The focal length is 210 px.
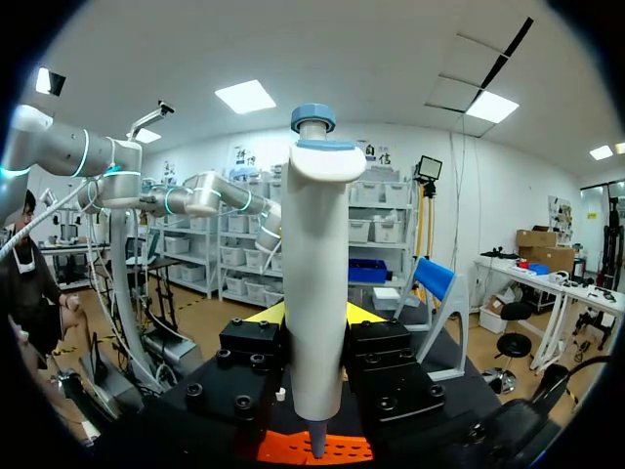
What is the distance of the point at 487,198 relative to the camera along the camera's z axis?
227.4 centimetres

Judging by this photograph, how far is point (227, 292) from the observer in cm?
253.3

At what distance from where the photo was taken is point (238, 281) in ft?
8.121

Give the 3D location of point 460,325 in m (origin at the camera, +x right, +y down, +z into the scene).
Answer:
(0.311, 0.211, 0.329)

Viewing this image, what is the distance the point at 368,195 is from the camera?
215.0cm

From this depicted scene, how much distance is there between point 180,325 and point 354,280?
6.359ft

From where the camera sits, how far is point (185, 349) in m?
0.893

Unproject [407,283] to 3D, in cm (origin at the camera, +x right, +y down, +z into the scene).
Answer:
(29.9, 18.2, 61.5)

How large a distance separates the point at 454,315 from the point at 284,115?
11.839 ft

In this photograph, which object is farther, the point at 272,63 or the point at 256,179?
the point at 256,179

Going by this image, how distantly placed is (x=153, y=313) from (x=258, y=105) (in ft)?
9.668

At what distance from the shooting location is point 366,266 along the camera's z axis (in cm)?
242.4

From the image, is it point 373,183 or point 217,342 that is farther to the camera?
point 373,183

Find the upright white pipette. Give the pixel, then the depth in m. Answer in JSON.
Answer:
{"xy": [315, 283], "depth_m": 0.073}

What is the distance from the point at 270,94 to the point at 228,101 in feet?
1.840

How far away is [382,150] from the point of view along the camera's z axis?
102.39 inches

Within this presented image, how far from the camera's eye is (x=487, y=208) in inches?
89.59

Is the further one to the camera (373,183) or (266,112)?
(266,112)
